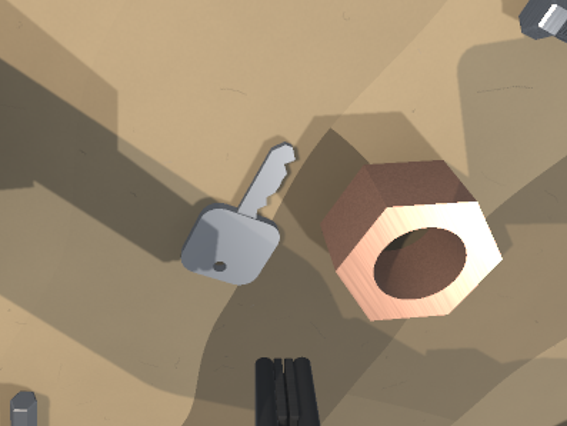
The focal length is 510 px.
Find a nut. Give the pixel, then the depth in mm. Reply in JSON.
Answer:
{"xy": [417, 265], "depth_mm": 154}

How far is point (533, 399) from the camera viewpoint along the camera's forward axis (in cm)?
21.8

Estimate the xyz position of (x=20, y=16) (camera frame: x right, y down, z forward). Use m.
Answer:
(-0.057, -0.043, 0.106)

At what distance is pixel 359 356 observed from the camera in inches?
7.41

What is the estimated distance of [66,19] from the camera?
107 mm

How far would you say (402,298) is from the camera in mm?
144

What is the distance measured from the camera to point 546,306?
0.609 ft

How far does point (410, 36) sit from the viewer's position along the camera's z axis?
0.121 m

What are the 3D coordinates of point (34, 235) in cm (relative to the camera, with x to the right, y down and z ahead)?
(-6.9, 0.6, 13.9)

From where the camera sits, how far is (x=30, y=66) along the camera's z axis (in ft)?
0.368

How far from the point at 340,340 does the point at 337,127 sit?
0.269 ft

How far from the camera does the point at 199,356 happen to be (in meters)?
0.177
